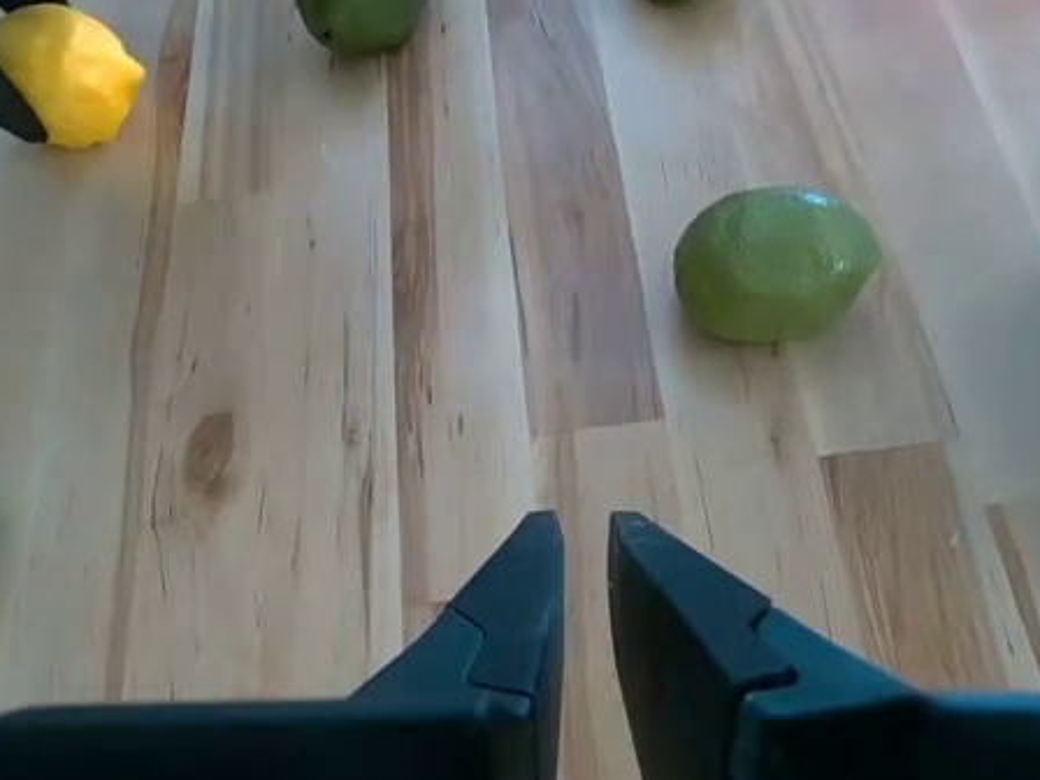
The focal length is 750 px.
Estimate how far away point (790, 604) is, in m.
0.22
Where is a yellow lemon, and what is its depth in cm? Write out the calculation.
Position in the image: (70, 66)
Edges: (26, 99), (116, 38)
Span in the image = √((116 − 26)² + (99 − 38)²) = 109 px
Actual span ≈ 4.2 cm
Distance from the camera = focal length × actual span ÷ span in the image = 750 × 4.2 ÷ 109 = 28.9 cm
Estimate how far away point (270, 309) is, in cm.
27.5
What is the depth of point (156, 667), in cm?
22.9
